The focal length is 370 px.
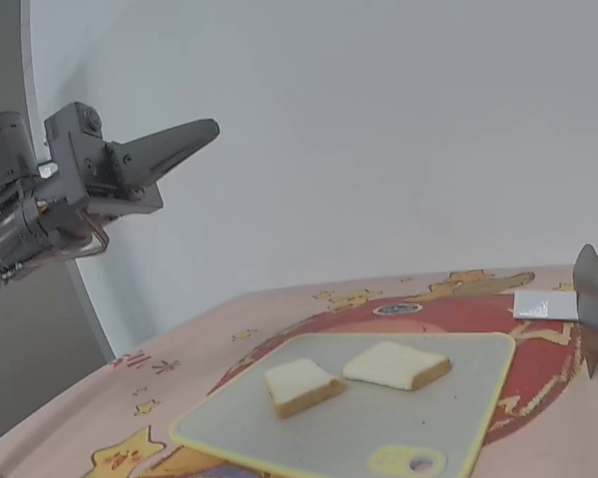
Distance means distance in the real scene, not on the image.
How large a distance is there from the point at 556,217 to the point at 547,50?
0.241m

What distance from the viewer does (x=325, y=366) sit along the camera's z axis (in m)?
0.324

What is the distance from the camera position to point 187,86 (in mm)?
876

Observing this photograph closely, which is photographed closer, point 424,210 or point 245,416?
point 245,416

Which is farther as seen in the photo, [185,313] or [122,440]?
[185,313]

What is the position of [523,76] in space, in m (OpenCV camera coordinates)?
(0.290, -0.252, 0.460)

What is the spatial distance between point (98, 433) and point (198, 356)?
0.535ft

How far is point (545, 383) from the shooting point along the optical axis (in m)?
0.192

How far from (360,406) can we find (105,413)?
31.5cm

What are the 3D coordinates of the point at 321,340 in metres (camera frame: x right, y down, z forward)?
(0.022, 0.109, 0.396)

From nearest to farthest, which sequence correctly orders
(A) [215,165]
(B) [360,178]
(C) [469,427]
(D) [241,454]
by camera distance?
(C) [469,427], (D) [241,454], (B) [360,178], (A) [215,165]

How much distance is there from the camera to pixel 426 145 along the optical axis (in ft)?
1.856

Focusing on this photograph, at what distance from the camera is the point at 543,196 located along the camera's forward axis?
1.524 ft

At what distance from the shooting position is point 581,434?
13.6cm

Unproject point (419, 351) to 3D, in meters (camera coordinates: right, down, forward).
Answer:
(0.096, 0.090, 0.279)

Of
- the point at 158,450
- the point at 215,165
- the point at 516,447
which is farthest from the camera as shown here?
the point at 215,165

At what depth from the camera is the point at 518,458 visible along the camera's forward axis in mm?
139

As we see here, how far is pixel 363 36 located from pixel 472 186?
308mm

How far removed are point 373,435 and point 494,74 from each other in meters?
0.518

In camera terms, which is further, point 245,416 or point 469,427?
point 245,416

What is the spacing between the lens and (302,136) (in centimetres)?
70.9

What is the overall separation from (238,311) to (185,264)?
1.317ft

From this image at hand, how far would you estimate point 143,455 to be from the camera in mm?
268
